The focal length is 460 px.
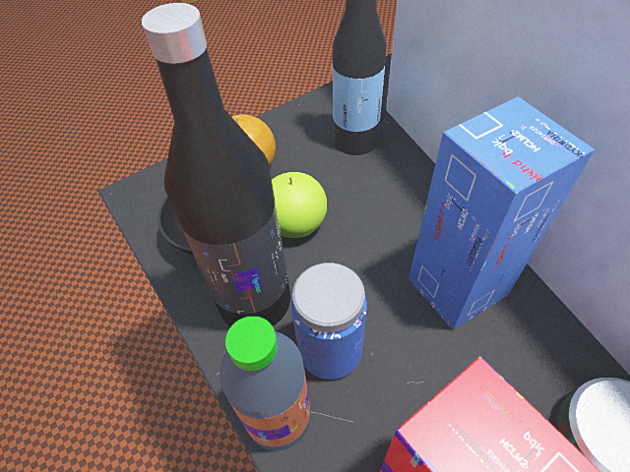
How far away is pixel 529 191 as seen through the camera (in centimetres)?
30.1

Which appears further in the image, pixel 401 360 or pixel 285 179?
pixel 285 179

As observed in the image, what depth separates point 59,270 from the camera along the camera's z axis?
129.4cm

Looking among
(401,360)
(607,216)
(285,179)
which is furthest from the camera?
(285,179)

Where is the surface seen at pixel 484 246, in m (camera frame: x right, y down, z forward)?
(0.127, 0.008, 0.345)

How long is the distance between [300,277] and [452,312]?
0.163 m

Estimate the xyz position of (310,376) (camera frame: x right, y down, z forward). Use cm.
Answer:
(-0.4, 13.1, 43.1)

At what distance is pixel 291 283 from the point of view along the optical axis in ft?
1.612

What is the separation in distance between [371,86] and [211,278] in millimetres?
288

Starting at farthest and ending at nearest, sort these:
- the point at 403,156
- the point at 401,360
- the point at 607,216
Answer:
the point at 403,156, the point at 401,360, the point at 607,216

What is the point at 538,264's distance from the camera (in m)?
0.477

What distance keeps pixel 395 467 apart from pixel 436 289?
7.76 inches

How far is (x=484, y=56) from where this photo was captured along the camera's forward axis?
0.437m

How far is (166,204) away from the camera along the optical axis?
0.514 metres

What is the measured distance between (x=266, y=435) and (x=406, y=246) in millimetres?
256

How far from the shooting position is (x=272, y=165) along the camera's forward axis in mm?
598

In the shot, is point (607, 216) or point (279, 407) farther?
point (607, 216)

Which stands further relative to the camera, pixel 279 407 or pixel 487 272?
pixel 487 272

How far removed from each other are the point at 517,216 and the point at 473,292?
0.098 meters

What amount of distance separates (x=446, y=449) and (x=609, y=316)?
0.274 metres

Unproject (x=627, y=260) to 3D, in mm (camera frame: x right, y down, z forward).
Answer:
(253, 20, 375)

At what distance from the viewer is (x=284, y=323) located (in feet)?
1.523

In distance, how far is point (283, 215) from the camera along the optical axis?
0.480m
